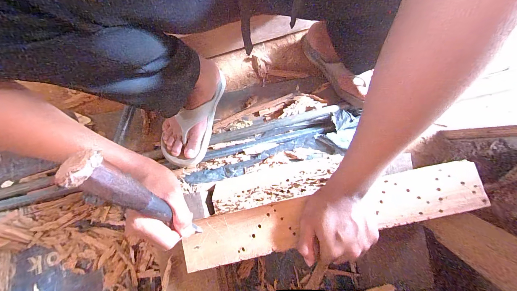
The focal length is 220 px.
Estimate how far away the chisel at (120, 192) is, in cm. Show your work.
Endpoints: (57, 169), (172, 211)
Physical size ≈ 14.8 cm
Size in pixels = sqrt((172 - 57)^2 + (211 - 169)^2) = 122 px
Distance = focal length * physical size / size in pixels = 220 * 14.8 / 122 = 26.7 cm
